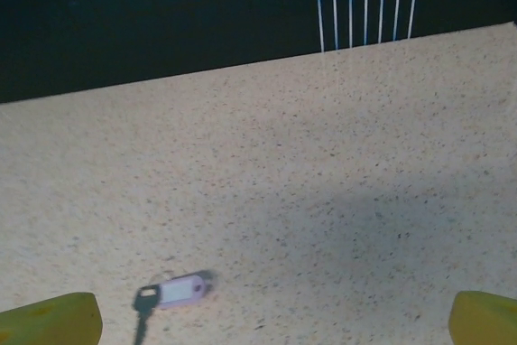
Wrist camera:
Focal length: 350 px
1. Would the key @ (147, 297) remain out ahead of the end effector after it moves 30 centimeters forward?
Nope.
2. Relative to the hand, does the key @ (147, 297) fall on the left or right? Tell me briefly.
For the key @ (147, 297), it's left.
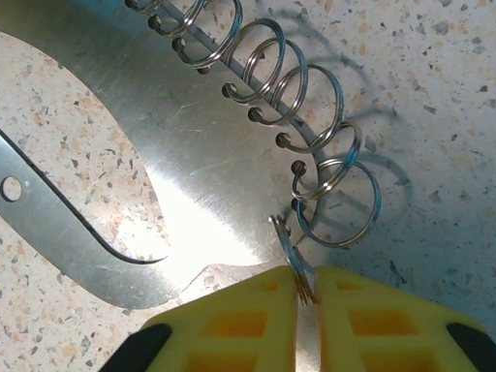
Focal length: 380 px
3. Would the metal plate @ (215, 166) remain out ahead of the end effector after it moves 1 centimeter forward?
Yep.
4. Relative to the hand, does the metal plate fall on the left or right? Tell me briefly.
For the metal plate, it's left.
